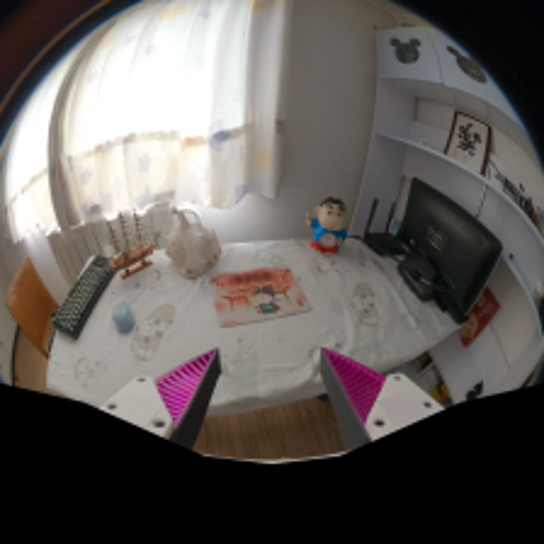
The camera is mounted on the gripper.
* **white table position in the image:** (268, 348)
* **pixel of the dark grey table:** not visible
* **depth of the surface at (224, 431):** 87.9 centimetres
